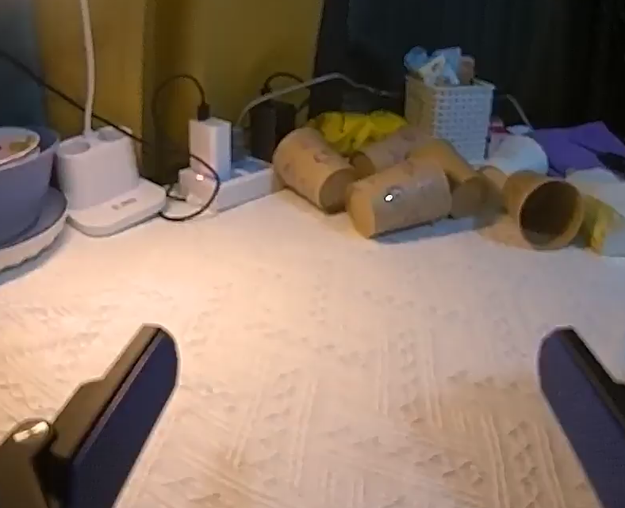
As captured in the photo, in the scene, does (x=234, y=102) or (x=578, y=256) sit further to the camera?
(x=234, y=102)

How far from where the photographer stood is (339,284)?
0.39 m

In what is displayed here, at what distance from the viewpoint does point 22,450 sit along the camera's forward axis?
0.226 feet

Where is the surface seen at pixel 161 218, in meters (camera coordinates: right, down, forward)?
(-0.155, -0.034, 0.480)

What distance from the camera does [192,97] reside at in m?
0.51

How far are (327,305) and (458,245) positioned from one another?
0.16m

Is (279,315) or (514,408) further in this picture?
(279,315)

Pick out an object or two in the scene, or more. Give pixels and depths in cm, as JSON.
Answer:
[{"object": "white cloth-covered table", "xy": [325, 452], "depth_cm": 24.5}]

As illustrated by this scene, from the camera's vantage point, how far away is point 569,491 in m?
0.21

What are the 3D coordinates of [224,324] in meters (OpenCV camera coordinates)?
(-0.062, 0.050, 0.338)

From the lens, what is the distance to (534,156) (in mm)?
523

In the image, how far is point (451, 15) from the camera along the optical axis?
77.2 cm

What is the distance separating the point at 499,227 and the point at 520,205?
6.2 centimetres

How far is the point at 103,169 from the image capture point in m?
0.46

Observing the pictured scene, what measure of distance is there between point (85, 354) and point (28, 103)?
0.29 meters

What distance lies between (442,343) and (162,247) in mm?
256

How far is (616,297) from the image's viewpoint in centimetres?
36.6

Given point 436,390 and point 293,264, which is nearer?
point 436,390
